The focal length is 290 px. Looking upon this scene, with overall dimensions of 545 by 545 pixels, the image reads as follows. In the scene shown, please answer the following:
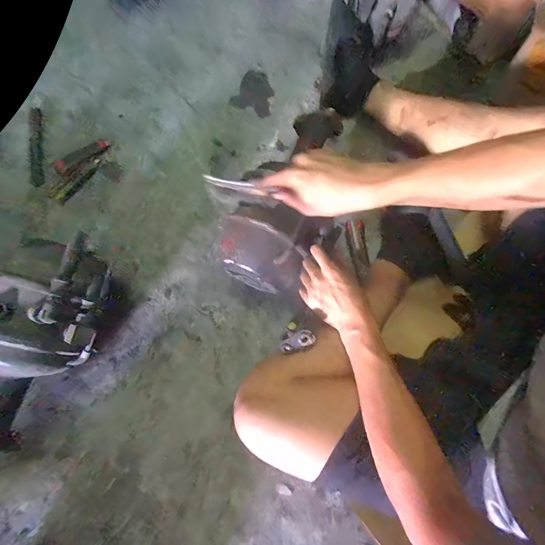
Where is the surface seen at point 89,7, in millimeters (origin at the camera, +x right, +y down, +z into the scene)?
(-532, -769, 856)

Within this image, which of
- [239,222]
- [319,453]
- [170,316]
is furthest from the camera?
[170,316]

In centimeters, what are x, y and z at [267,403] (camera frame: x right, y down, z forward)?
(-0.7, 18.8, 42.3)

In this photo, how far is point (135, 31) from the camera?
0.911 meters

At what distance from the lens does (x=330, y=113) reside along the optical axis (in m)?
0.590

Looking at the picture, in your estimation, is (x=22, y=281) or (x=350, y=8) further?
(x=350, y=8)

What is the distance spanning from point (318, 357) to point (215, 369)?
0.745 ft

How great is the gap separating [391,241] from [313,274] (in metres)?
0.250

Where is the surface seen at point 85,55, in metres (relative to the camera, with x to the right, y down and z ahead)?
(-0.548, -0.635, 0.863)

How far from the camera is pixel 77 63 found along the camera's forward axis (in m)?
0.847

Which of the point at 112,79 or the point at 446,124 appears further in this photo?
the point at 112,79

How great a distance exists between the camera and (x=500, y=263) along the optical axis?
0.521 meters

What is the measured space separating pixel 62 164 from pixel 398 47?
93.7 cm

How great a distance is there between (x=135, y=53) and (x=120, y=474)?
3.462 ft

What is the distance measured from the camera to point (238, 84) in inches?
31.95

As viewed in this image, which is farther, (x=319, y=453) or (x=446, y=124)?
(x=446, y=124)

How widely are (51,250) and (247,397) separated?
0.393 metres

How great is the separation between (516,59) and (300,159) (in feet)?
2.385

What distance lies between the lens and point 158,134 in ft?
2.451

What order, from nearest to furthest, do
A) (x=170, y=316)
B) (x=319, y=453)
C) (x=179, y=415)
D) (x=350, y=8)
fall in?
(x=319, y=453), (x=179, y=415), (x=170, y=316), (x=350, y=8)

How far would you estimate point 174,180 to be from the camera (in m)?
0.717

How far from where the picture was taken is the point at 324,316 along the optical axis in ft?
1.531

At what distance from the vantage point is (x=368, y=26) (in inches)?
30.34
